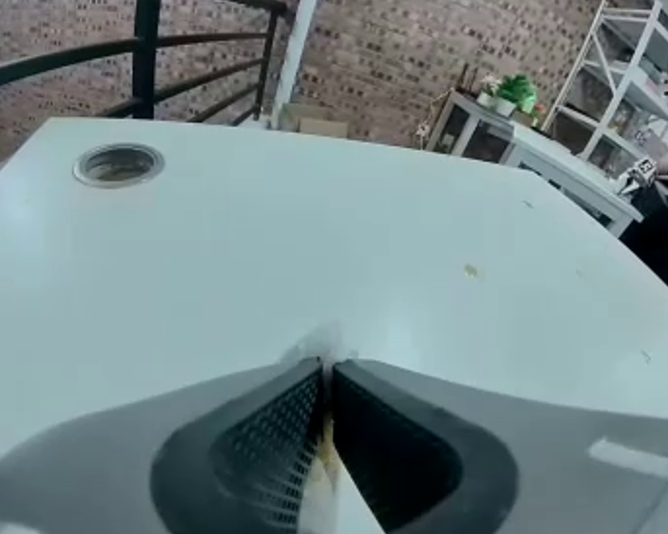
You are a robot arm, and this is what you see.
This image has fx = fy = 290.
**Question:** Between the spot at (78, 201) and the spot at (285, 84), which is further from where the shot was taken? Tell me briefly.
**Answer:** The spot at (285, 84) is deeper.

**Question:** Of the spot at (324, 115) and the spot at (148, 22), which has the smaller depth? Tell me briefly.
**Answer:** The spot at (148, 22).

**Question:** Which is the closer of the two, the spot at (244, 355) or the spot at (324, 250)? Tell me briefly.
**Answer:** It looks like the spot at (244, 355) is nearer.

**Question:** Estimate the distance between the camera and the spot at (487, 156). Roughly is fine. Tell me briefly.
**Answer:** Estimated at 216 cm.

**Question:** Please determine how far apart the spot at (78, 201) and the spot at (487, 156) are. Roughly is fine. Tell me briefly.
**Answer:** Straight line: 262 cm.

